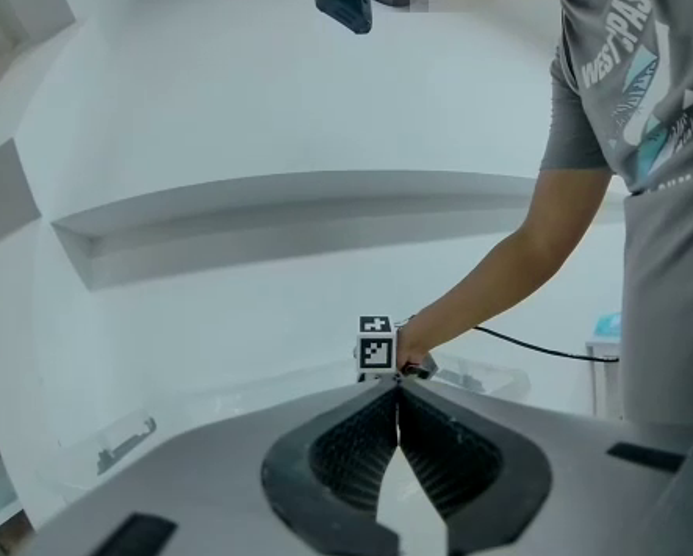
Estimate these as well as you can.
What distance separates the point at (348, 141) from the camera?
=> Approximately 507 millimetres.
camera-to-point at (236, 234) minus camera-to-point at (307, 135)?
=> Approximately 118 millimetres.
Depth estimate for the point at (318, 353), please.
=> Approximately 618 millimetres.
